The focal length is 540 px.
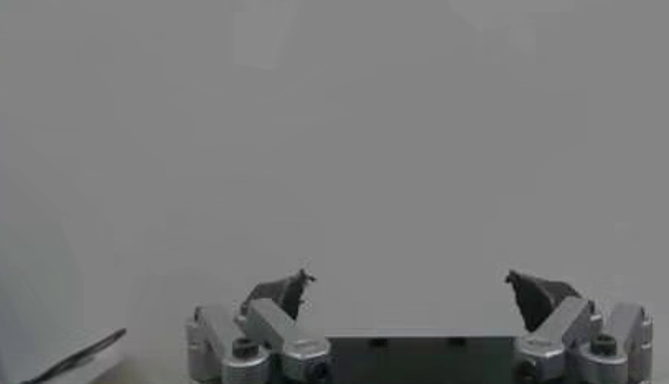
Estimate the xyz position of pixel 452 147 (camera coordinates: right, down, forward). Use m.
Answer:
(0.142, -0.053, 0.640)

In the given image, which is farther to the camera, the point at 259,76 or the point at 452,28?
the point at 259,76

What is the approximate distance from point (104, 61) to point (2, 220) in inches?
11.00

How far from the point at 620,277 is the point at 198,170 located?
54.1 cm

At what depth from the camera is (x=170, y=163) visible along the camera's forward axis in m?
0.735

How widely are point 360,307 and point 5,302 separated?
1.715ft

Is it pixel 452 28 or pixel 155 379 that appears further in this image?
pixel 155 379

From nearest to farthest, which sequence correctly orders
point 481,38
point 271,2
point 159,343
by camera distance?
point 481,38, point 271,2, point 159,343

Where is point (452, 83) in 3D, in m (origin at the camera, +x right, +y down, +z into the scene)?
(0.140, -0.129, 0.628)

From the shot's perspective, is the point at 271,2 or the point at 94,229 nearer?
the point at 271,2

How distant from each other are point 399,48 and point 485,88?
4.42 inches

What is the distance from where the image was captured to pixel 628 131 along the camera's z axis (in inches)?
23.25

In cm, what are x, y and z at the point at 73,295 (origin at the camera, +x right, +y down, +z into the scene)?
(-36.4, 14.4, 80.1)

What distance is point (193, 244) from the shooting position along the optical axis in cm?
74.3

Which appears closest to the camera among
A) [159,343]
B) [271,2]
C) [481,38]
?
[481,38]

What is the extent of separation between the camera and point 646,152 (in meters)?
0.590

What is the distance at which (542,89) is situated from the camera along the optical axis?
60.5cm

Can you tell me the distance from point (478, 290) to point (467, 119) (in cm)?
21.0

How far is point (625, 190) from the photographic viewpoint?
60.1 cm

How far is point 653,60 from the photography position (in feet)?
1.882

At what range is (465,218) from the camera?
0.650 metres

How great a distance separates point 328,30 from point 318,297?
13.23 inches

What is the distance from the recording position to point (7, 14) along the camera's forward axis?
0.766 metres
